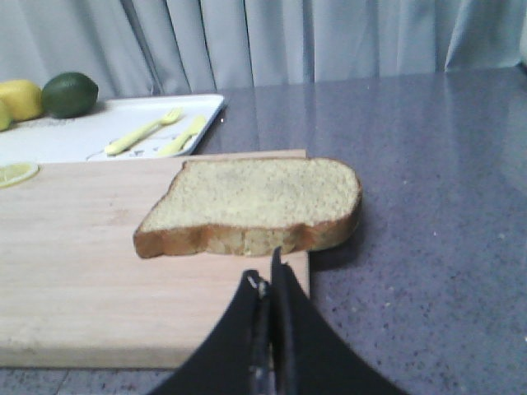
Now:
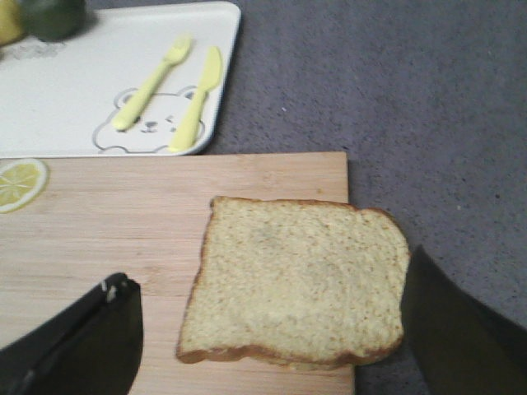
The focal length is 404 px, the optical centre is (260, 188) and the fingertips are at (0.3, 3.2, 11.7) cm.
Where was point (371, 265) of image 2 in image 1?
[322, 183]
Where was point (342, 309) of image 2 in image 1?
[295, 203]
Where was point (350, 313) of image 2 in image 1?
[302, 205]
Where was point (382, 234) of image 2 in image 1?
[333, 169]
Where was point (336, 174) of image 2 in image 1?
[296, 155]
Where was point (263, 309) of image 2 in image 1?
[223, 207]
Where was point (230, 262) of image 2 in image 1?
[196, 188]
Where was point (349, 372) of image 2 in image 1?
[303, 256]
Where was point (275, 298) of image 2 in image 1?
[234, 201]
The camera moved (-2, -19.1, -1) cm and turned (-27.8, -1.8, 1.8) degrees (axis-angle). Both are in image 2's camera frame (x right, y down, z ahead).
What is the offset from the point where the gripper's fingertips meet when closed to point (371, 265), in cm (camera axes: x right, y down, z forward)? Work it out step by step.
Same point in image 1: (322, 183)
Lens distortion: small
Corrected for the turn = (322, 183) rotated by (27.8, 1.8, -1.8) degrees = (341, -35)
Shift in y = -35 - 265 = -300 px
Pixels from centre = -35 - 188 = -223 px
Depth = (focal length * move down - pixels from centre * move ahead) / shift = (404 * (-19.1) - (-223) * (-1)) / (-300) = (-7716.4 - 223) / (-300) = -7939.4 / (-300) = 26.5 cm
Right of the camera = (x - centre x) * depth / focal length = (371 - 260) * 26.5 / 404 = 7.3 cm
Down from the camera = (y - centre y) * depth / focal length = (265 - 188) * 26.5 / 404 = 5.1 cm
Offset = (right, down, depth) - fingertips = (7.3, 5.1, 26.5) - (0.3, 3.2, 11.7) = (7.0, 1.9, 14.8) cm
Would the fingertips close on that exact spot? no
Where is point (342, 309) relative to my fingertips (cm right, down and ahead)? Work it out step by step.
Same point in image 1: (295, 203)
Lens distortion: small
Corrected for the turn = (295, 203) rotated by (27.8, 1.8, -1.8) degrees = (310, -8)
Shift in y = -8 - 309 = -317 px
Pixels from centre = -8 - 188 = -196 px
Depth = (focal length * move down - pixels from centre * move ahead) / shift = (404 * (-19.1) - (-196) * (-1)) / (-317) = (-7716.4 - 196) / (-317) = -7912.4 / (-317) = 25.0 cm
Right of the camera = (x - centre x) * depth / focal length = (342 - 260) * 25.0 / 404 = 5.1 cm
Down from the camera = (y - centre y) * depth / focal length = (309 - 188) * 25.0 / 404 = 7.5 cm
Offset = (right, down, depth) - fingertips = (5.1, 7.5, 25.0) - (0.3, 3.2, 11.7) = (4.8, 4.3, 13.3) cm
Would the fingertips close on that exact spot? no
